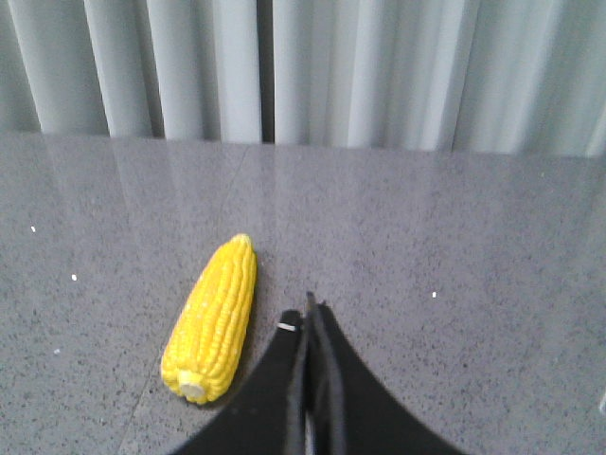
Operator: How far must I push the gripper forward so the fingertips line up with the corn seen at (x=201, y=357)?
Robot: About 15.9 cm.
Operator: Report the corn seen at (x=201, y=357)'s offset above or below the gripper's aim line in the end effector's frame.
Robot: Go 12.5 cm down.
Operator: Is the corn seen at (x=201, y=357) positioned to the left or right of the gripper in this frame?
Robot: The corn seen at (x=201, y=357)? left.
